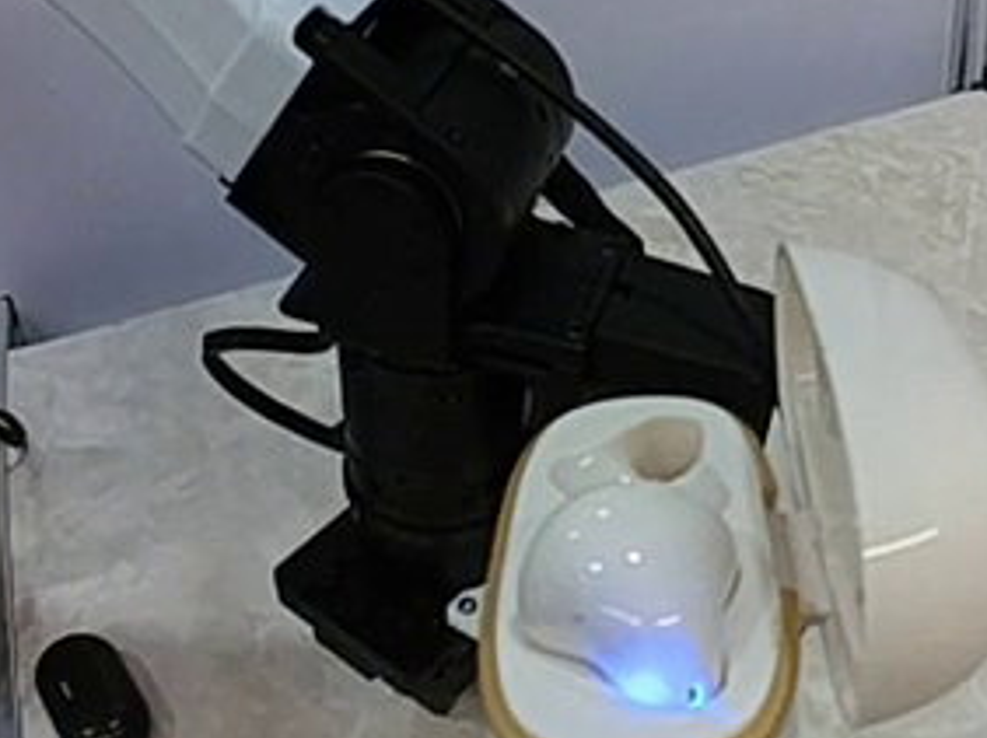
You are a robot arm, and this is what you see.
I'm about to grab the white earbud @ (635, 564). How wide is it? (in inches) 0.5 in
Estimate depth: the white earbud @ (635, 564). (in inches) 2.9 in
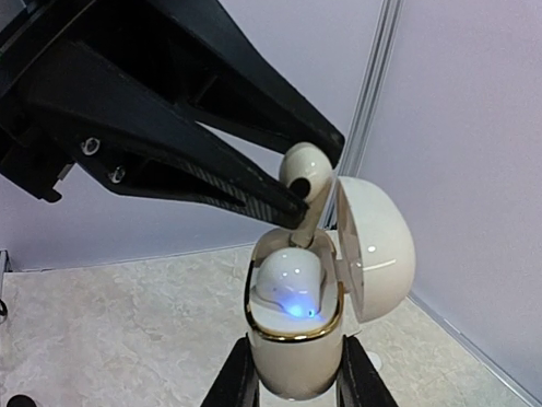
Estimate depth: the lid @ (376, 264). (in inches) 2.8 in
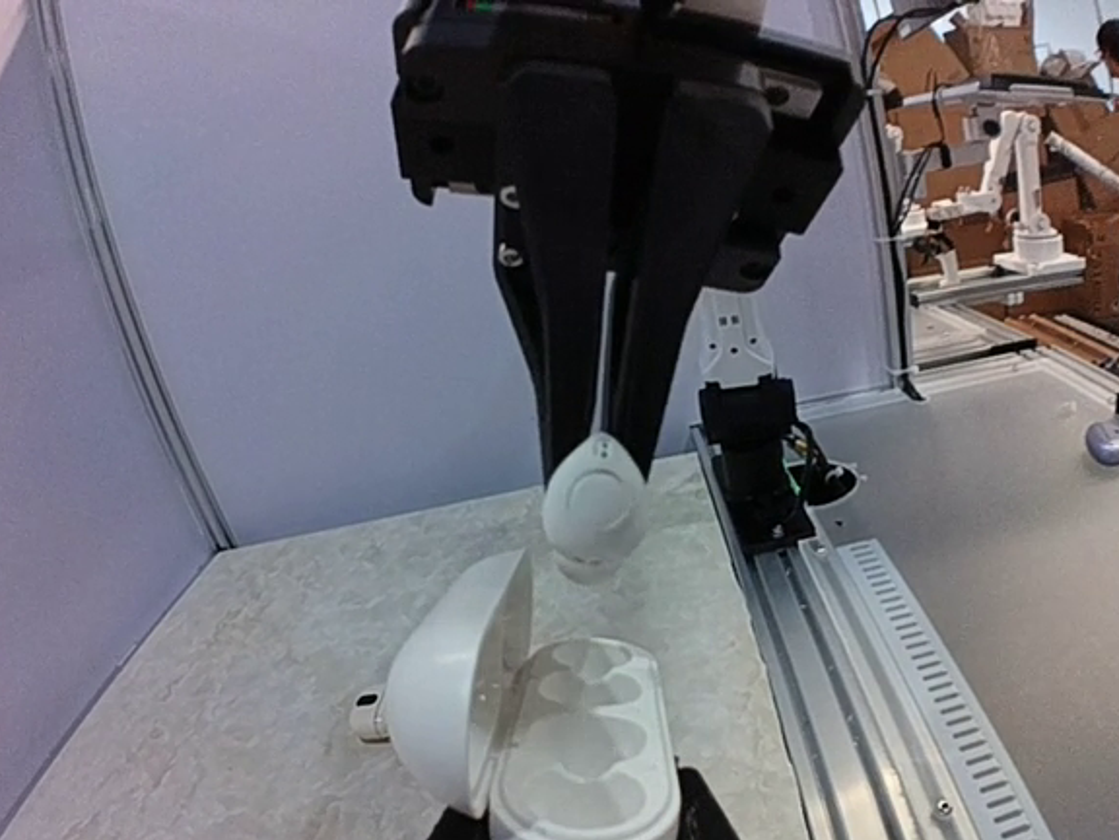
Estimate depth: the white earbud @ (595, 490). (in inches) 3.8 in
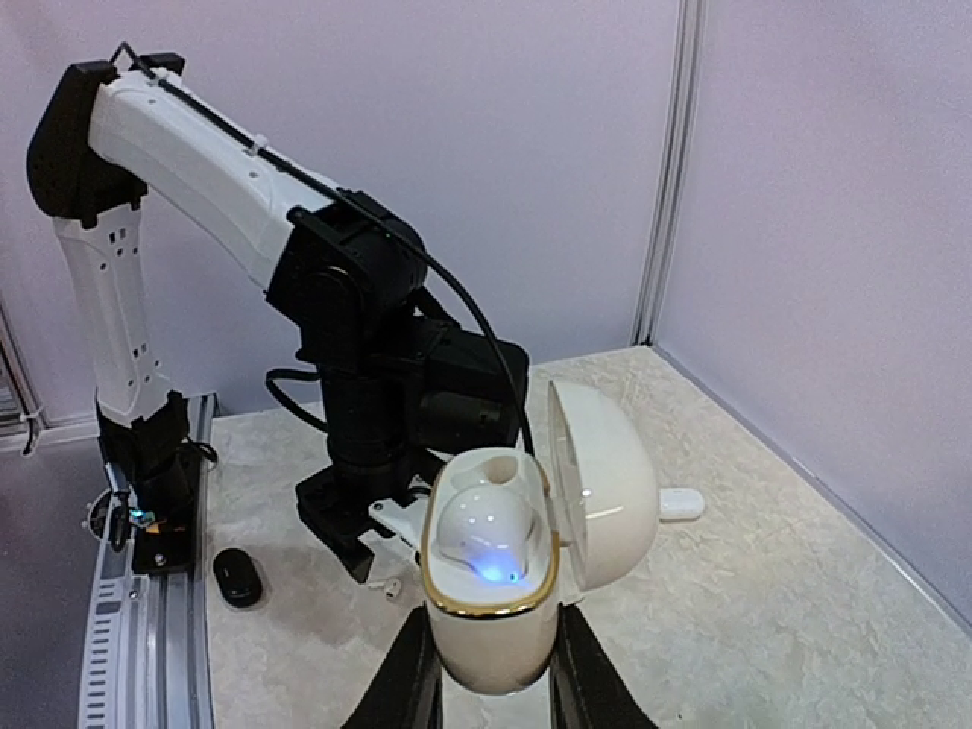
Estimate depth: the white earbud @ (488, 520). (in inches) 3.0 in
